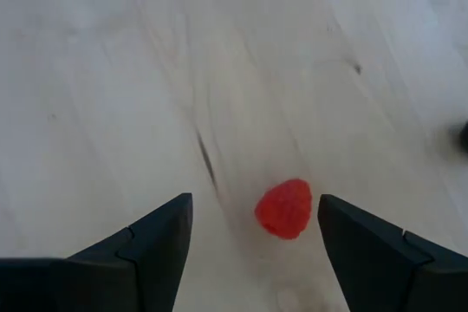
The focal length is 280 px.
- Estimate the camera's range to the red berry. Answer in centimeters. No need to be exact.
- 12 centimetres.
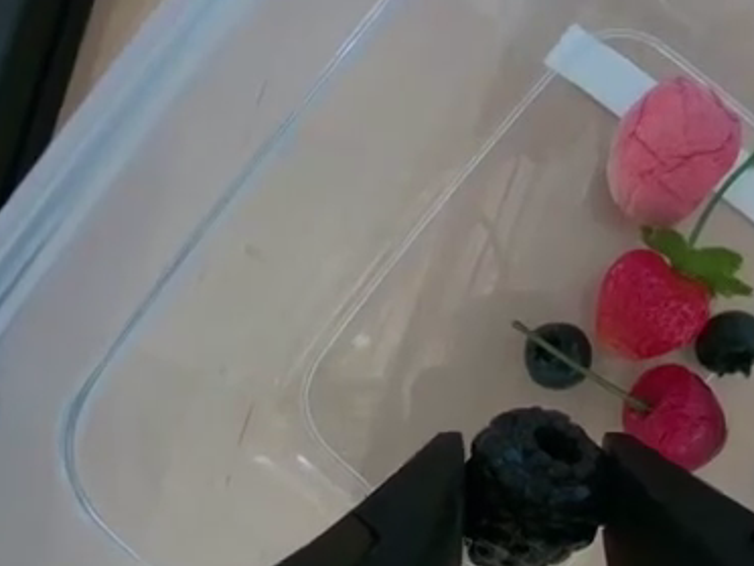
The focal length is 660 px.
- Estimate the camera's range to the dark bumpy blackberry. Answer in centimeters. No need to be exact.
- 10 centimetres.
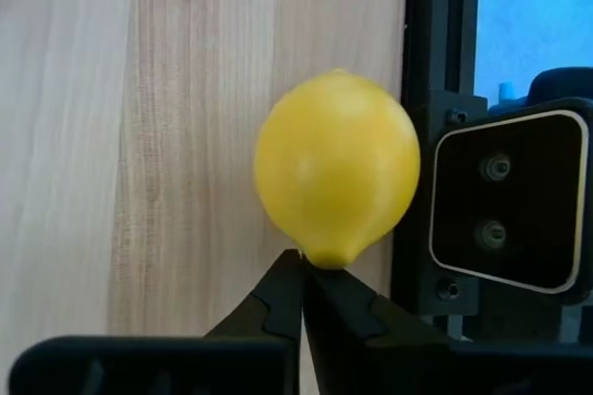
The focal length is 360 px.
- Estimate the camera's range to the lemon. Answer in centimeters. No need to be exact.
- 9 centimetres.
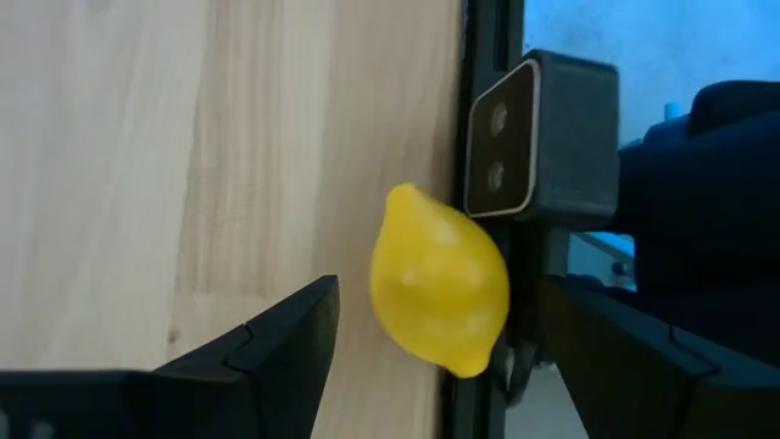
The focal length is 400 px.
- Estimate the camera's range to the yellow lemon. Answer in centimeters. No need to be exact.
- 11 centimetres.
